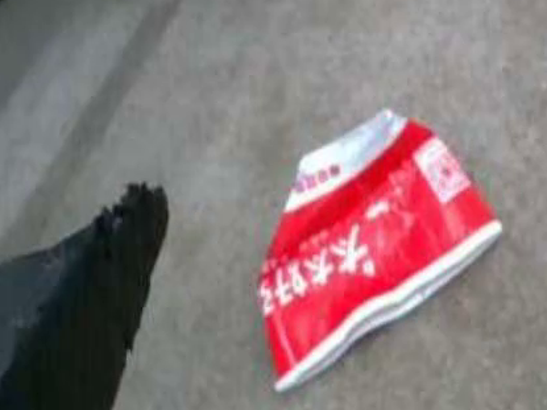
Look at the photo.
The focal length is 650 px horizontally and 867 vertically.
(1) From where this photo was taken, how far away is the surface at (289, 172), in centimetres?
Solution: about 52.4 centimetres
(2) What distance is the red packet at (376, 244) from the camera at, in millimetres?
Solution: about 416 millimetres
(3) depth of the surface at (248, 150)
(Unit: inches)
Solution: about 22.0 inches
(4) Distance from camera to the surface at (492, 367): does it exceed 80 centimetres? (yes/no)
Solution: no
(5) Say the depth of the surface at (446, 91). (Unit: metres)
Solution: about 0.500 metres
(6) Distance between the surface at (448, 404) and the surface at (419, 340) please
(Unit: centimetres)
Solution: about 4.0 centimetres
